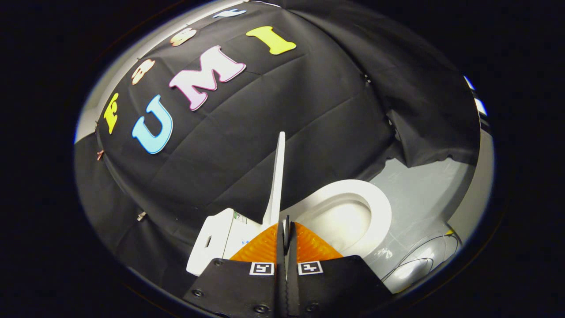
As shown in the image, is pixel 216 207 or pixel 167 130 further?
pixel 216 207

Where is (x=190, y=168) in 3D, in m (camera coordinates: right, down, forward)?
(-0.510, 0.024, 0.647)

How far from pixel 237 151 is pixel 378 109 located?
0.89 meters

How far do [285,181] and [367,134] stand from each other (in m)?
0.59

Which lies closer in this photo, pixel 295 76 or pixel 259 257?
pixel 259 257

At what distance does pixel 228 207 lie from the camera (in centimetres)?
76.1

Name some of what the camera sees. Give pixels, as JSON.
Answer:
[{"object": "seat", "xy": [380, 207]}, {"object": "lid", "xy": [276, 177]}]

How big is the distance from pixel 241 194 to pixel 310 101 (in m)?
0.66

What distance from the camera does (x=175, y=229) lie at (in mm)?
727

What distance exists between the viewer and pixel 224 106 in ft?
1.93

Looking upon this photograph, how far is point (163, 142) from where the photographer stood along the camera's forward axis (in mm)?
568

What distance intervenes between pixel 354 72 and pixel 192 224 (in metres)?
1.52

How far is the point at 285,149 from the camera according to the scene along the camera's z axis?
2.332 feet

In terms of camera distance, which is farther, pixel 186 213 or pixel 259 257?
pixel 186 213

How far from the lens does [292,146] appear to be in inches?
28.03

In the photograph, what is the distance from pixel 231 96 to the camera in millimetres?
576

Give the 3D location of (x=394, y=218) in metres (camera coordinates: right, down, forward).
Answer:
(0.535, 0.302, 0.516)

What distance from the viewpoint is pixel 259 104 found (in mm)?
615
